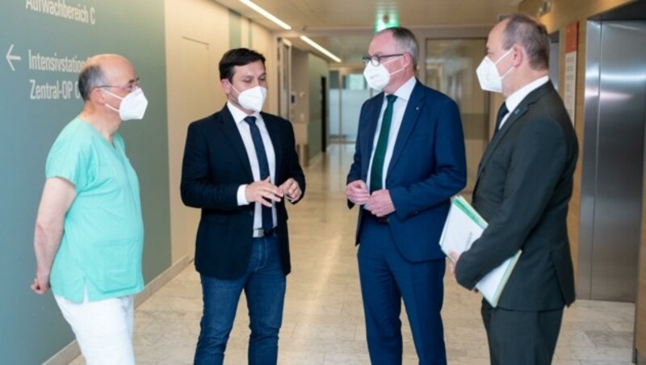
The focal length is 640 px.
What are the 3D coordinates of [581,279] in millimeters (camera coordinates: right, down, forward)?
(2087, 785, 5156)

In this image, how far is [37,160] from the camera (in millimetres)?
3564

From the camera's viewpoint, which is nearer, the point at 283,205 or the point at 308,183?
the point at 283,205

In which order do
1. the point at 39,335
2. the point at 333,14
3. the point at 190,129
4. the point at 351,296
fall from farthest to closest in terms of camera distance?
the point at 333,14 → the point at 351,296 → the point at 39,335 → the point at 190,129

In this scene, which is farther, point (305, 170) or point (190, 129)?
point (305, 170)

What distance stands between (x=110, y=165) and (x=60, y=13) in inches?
76.5

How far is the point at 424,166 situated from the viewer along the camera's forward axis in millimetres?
2805

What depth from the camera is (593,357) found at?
13.0 ft

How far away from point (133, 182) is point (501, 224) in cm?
138

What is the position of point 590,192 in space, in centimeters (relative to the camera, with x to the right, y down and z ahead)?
(210, 8, 502)

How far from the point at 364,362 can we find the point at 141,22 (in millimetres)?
3205

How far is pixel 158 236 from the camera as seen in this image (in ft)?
18.0

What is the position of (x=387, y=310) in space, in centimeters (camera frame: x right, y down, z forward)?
(30, 59, 295)

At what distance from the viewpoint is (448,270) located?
6.41 meters

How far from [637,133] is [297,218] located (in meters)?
4.78

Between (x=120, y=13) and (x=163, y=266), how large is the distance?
219cm

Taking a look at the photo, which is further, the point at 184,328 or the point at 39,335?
the point at 184,328

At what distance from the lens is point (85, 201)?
227 cm

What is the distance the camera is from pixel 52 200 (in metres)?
2.18

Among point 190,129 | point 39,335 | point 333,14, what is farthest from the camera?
point 333,14

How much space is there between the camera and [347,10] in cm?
856

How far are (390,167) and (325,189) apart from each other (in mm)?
8718

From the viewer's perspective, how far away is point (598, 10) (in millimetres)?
4609
